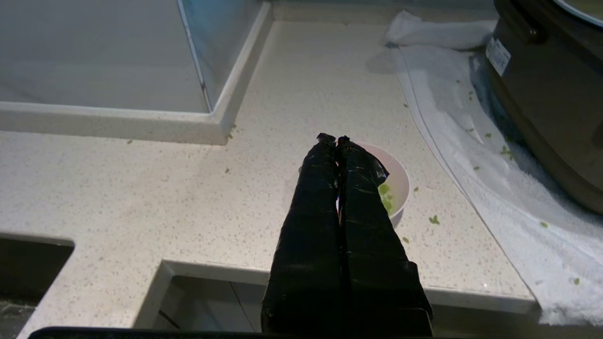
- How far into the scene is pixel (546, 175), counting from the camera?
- Estimated at 34.8 centimeters.
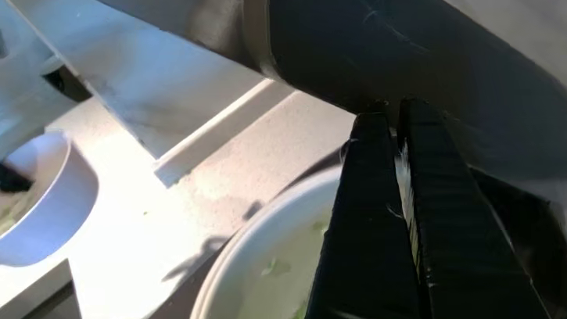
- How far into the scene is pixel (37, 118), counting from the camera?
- Estimated at 132.7 centimeters.
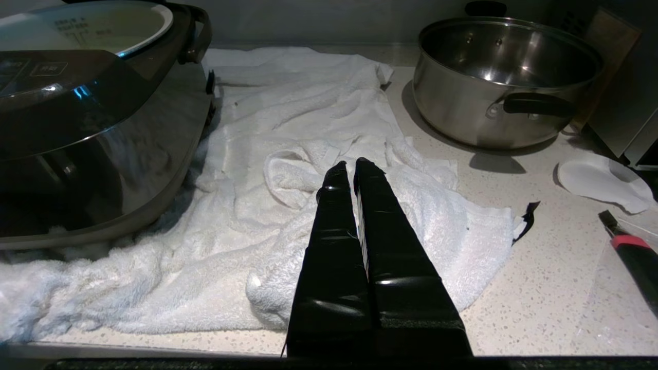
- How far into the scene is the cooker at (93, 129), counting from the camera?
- Estimated at 26.2 centimeters.
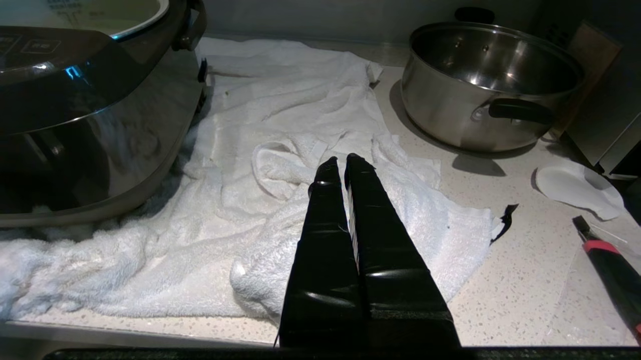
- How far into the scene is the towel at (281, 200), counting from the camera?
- Estimated at 38.8 centimeters.
